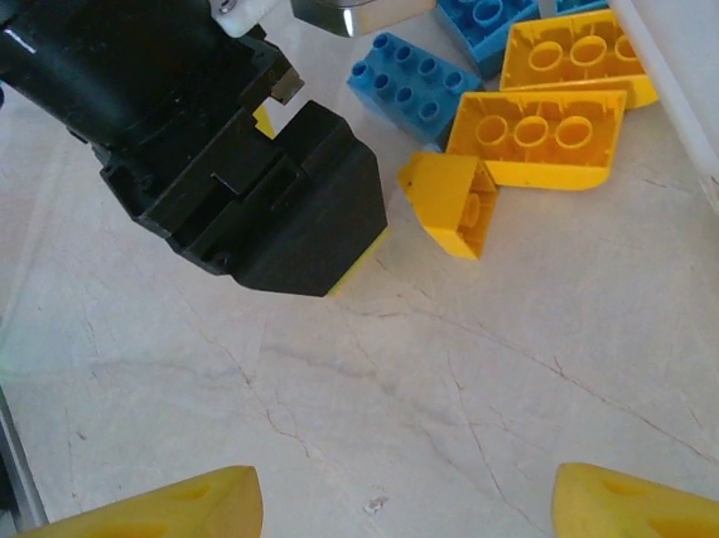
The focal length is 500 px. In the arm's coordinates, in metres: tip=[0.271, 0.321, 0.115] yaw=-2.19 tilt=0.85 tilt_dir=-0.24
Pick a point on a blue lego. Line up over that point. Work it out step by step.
Blue lego: pixel (414, 82)
Where the gripper would land: (512, 476)
Gap right in the image ~ -0.025 m
Gap up in the image ~ 0.168 m
Image right, in the arm's axes = (cos(yaw), sin(yaw)) = (cos(-2.19), sin(-2.19)) = (-0.580, -0.814)
Image up, in the arm's axes = (-sin(yaw), cos(yaw)) = (0.814, -0.580)
Move = gap right * image right + gap up * image up = -0.025 * (-0.580, -0.814) + 0.168 * (0.814, -0.580) = (0.151, -0.077) m
New position = tip + move = (0.271, 0.321) + (0.151, -0.077) = (0.422, 0.244) m
Distance to move = sqrt(0.151**2 + (-0.077)**2) = 0.169 m
Lined up before moving (within 0.02 m)? 0.169 >= 0.02, so no
